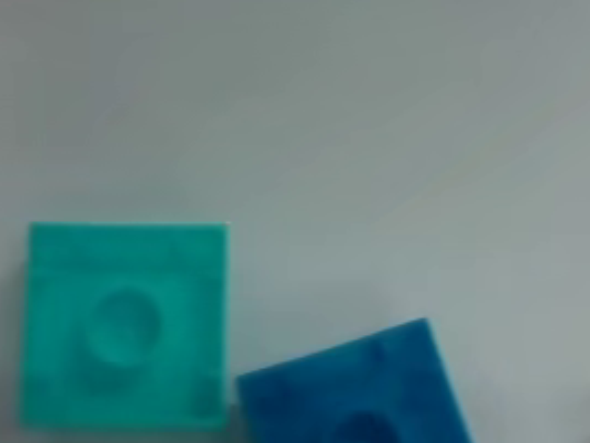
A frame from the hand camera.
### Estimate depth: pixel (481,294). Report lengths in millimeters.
221 millimeters.

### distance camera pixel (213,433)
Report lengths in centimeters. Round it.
21 centimeters.

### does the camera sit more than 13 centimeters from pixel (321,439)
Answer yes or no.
Yes.

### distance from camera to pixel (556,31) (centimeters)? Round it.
23 centimeters.

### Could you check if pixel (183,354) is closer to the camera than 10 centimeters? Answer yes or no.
No.

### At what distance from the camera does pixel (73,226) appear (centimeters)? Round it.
21 centimeters.

